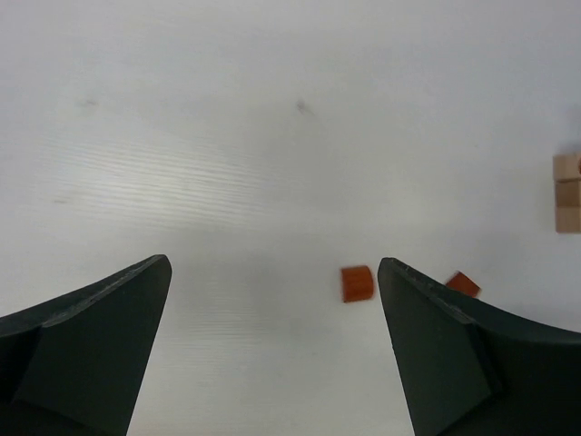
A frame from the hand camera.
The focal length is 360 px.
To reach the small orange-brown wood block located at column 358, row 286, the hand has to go right.
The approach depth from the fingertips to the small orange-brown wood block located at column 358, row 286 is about 10 centimetres.
